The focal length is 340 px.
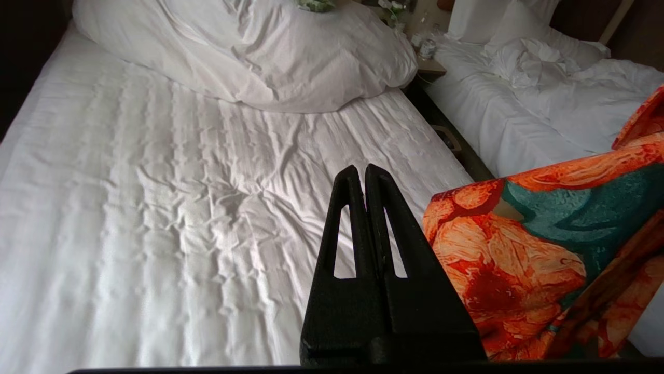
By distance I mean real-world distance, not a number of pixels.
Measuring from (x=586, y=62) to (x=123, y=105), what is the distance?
92.27 inches

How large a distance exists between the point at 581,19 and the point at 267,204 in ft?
9.413

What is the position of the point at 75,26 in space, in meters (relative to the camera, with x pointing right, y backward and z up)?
(-0.874, -1.131, 0.562)

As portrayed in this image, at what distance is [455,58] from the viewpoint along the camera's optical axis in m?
1.893

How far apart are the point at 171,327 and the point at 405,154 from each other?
76.5 cm

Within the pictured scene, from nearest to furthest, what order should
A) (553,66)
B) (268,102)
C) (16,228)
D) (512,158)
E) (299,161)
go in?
(16,228) → (299,161) → (268,102) → (512,158) → (553,66)

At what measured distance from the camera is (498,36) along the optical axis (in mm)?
2069

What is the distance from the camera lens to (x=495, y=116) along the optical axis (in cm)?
154.2

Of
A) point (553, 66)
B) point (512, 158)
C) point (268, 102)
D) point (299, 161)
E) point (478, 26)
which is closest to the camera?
point (299, 161)

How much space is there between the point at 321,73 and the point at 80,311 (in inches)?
33.54

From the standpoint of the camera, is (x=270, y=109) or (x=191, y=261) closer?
(x=191, y=261)

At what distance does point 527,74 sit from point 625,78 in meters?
0.361

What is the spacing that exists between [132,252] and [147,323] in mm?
148

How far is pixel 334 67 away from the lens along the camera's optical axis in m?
1.068

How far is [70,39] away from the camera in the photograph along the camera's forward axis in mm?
1080

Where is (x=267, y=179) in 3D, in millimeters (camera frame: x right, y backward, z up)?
(-162, -837, 30)

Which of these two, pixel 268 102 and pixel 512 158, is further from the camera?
pixel 512 158

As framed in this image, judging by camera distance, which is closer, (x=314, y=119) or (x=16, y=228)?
(x=16, y=228)

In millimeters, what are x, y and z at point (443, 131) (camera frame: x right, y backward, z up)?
(604, -1846, 335)

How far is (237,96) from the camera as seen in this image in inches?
40.36

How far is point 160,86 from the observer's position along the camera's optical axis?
3.334ft

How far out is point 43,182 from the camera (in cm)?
68.0

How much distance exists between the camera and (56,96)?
2.859ft
